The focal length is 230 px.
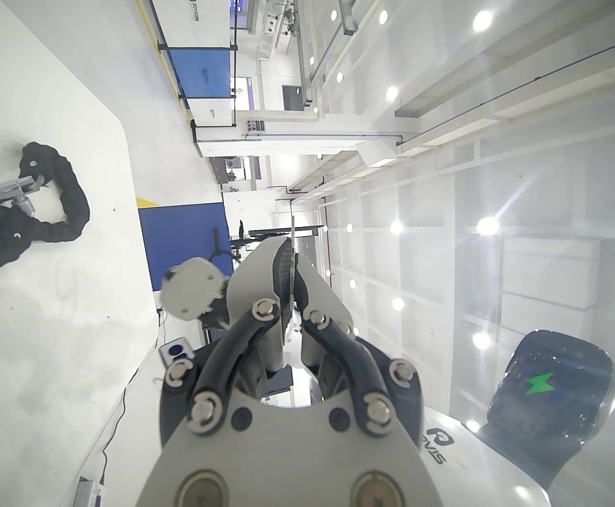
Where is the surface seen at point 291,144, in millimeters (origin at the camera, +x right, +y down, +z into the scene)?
(-41, -2093, 4218)

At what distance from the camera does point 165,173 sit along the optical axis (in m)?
2.792

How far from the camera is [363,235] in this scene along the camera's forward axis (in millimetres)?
4989

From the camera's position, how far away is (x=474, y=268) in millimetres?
2872

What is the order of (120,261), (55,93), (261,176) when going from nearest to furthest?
1. (55,93)
2. (120,261)
3. (261,176)

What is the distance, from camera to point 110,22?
166.1cm

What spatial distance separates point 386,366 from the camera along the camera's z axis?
2.88 inches

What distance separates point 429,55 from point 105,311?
4486 mm

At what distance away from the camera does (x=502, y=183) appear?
2511 mm

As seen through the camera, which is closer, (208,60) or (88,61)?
(88,61)

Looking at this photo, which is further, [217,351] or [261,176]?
[261,176]

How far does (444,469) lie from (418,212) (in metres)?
3.907

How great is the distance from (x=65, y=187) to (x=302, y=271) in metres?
0.428

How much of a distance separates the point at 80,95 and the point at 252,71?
6.456m

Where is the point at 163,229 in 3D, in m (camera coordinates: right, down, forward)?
(-0.623, -0.134, 1.085)

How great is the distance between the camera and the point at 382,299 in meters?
4.561

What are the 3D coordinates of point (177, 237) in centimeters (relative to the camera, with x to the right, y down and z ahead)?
(-56.1, -9.6, 109.6)

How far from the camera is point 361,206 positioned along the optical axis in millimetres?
4959

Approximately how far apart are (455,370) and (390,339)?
132.0cm

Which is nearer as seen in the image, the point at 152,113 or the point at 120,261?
the point at 120,261

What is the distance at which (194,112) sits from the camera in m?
4.160

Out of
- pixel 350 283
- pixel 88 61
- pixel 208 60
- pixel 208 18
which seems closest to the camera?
pixel 88 61

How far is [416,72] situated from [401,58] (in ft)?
1.459
